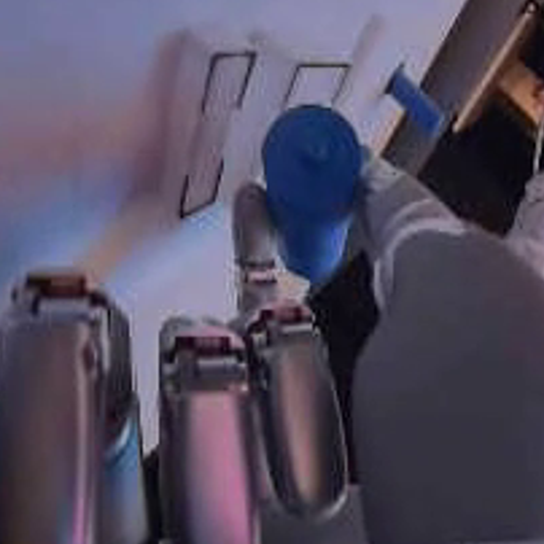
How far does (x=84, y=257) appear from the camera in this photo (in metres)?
0.124

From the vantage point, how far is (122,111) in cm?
10.2

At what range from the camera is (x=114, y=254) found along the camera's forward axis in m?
0.137

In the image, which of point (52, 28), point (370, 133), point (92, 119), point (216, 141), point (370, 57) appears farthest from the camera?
point (370, 133)

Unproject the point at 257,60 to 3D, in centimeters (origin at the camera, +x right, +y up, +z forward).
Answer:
(-0.6, 5.5, 11.1)

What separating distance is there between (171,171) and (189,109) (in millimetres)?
24

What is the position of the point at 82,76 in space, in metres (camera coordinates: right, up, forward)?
(-0.051, 0.040, 0.085)

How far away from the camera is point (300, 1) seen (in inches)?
4.99

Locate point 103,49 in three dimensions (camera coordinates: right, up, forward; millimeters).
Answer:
(-46, 46, 85)

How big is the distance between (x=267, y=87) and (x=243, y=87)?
11mm

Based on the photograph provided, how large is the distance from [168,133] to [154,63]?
2.4 cm

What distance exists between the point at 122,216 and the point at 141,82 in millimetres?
43

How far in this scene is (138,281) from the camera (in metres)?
0.161

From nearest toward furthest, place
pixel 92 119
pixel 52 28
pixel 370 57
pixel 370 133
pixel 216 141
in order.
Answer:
pixel 52 28, pixel 92 119, pixel 216 141, pixel 370 57, pixel 370 133

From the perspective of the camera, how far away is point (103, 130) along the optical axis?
10.1cm

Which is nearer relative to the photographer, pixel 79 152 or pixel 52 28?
pixel 52 28

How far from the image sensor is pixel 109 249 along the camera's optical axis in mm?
133

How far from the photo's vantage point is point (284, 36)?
5.26 inches

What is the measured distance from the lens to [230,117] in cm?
12.1

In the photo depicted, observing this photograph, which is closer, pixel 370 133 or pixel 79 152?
pixel 79 152

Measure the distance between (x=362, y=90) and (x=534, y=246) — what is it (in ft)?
0.663

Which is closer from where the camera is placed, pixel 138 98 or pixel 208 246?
pixel 138 98

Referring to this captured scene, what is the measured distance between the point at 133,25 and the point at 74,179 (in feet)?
0.131
